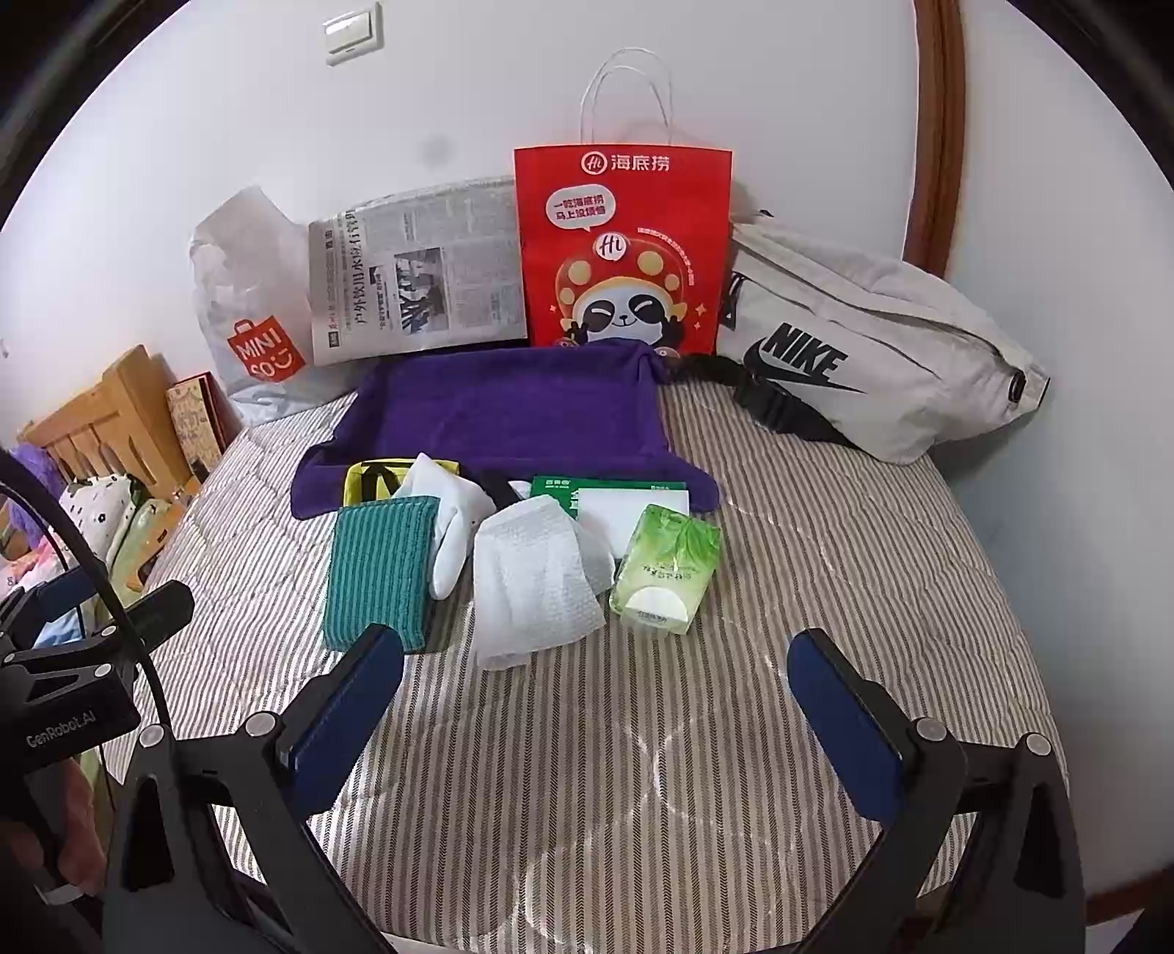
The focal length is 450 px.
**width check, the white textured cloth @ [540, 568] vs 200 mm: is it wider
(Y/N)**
N

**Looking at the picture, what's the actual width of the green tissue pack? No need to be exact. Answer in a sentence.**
To fit around the green tissue pack, the fingers should spread 56 mm.

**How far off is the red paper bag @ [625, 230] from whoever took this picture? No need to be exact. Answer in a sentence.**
Relative to the camera, the red paper bag @ [625, 230] sits at a depth of 423 mm.

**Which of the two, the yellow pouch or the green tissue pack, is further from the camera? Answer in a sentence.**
Of the two, the yellow pouch and the green tissue pack, the farther is the yellow pouch.

